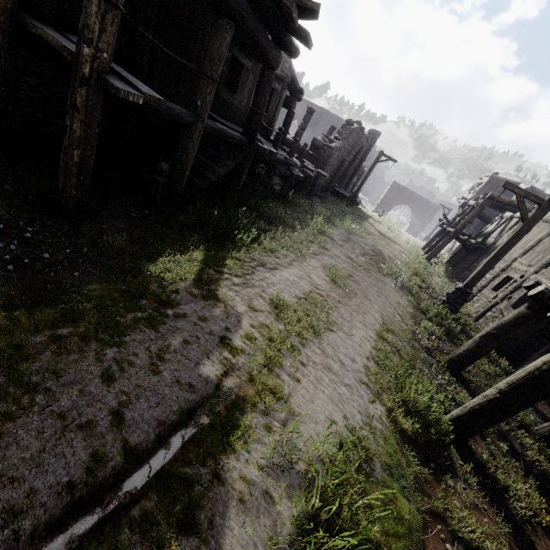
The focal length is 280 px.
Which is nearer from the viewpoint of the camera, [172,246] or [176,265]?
[176,265]

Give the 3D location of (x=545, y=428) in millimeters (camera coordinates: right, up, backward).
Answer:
(6016, -3414, -6121)

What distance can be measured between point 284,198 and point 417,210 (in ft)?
111

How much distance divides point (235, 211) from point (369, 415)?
5122mm

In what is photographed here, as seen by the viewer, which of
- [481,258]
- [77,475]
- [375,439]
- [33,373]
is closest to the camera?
[77,475]

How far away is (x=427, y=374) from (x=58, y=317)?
22.6ft

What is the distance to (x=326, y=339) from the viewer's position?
5.12 meters

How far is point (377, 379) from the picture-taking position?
4.82m

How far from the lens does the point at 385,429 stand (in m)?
4.07

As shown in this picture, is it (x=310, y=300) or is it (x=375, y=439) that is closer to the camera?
(x=375, y=439)

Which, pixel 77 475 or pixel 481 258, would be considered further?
pixel 481 258

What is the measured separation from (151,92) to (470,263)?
19.8 meters

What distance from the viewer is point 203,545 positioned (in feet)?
6.75

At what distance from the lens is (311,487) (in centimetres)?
258

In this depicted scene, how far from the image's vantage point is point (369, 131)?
90.0 ft

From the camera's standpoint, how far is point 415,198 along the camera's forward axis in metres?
39.5

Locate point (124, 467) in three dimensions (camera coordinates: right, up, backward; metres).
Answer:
(-1.26, -1.62, -2.30)

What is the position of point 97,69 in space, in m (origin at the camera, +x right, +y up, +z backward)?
(-2.58, 2.99, -3.99)

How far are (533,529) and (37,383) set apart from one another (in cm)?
681

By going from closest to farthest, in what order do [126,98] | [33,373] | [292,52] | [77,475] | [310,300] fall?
[77,475]
[33,373]
[126,98]
[310,300]
[292,52]

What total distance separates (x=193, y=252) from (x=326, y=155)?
12.5 meters

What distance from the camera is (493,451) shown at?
17.0ft

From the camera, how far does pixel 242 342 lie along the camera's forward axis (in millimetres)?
4105
